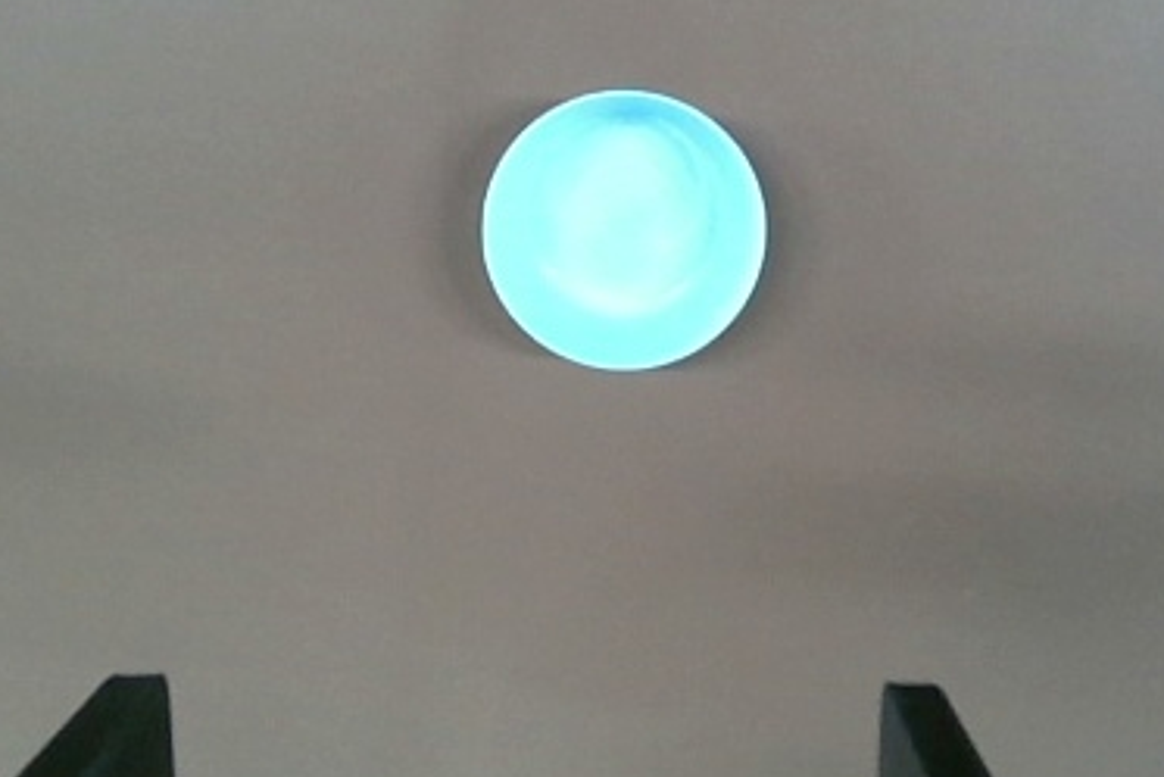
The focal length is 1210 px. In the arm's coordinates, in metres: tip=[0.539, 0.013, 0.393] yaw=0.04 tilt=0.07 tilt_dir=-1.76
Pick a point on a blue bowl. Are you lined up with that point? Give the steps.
Blue bowl: pixel (625, 213)
Going straight down, the gripper lands at: (596, 249)
Offset right in the image ≈ 0.013 m
Offset up in the image ≈ 0.017 m
Image right, in the arm's axes = (cos(yaw), sin(yaw)) = (cos(0.04), sin(0.04)) = (0.999, 0.040)
Image up, in the arm's axes = (-sin(yaw), cos(yaw)) = (-0.040, 0.999)
Move = offset right × image right + offset up × image up = 0.013 × (0.999, 0.040) + 0.017 × (-0.040, 0.999) = (0.012, 0.018) m
Goal = tip + move = (0.539, 0.013) + (0.012, 0.018) = (0.551, 0.031) m
Distance to move = √(0.012² + 0.018²) = 0.022 m
Lined up (within 0.02 m)? 0.022 ≥ 0.02, so no
